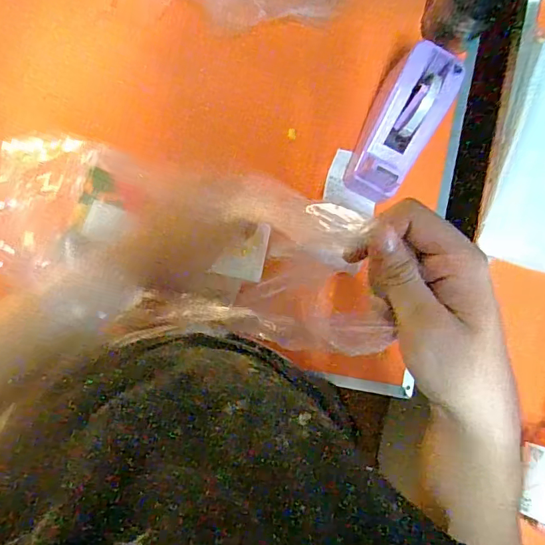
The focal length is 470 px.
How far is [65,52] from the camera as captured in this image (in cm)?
61.8

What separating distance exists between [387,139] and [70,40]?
1.424 ft

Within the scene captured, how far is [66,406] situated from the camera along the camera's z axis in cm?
32.8

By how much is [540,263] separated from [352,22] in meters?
0.45

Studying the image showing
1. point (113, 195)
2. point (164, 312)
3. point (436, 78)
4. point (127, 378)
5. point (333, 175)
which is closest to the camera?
point (127, 378)

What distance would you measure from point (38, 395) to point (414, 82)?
54.2 centimetres

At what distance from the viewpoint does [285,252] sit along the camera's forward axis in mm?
538

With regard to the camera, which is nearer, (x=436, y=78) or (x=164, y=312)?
(x=164, y=312)

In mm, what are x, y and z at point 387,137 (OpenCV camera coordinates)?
(150, -176, 618)

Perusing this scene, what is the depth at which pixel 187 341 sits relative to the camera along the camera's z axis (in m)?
0.37

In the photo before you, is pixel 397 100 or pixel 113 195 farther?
pixel 397 100

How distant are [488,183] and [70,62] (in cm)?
56.7

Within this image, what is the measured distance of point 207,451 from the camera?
33.9 centimetres

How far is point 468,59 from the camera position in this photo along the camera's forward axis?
2.199 feet

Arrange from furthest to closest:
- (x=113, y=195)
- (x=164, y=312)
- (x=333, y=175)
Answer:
(x=333, y=175) → (x=113, y=195) → (x=164, y=312)

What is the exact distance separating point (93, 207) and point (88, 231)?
0.03m

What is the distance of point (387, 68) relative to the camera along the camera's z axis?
68.2 cm

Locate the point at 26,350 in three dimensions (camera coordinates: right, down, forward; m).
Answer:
(-0.182, 0.058, 0.349)

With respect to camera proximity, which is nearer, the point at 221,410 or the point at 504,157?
the point at 221,410

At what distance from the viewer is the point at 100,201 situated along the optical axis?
1.671ft

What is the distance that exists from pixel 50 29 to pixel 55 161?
35.5 centimetres

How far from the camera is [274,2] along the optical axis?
25.05 inches

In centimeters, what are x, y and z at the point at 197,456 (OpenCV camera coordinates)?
(-5.3, 13.1, 33.6)
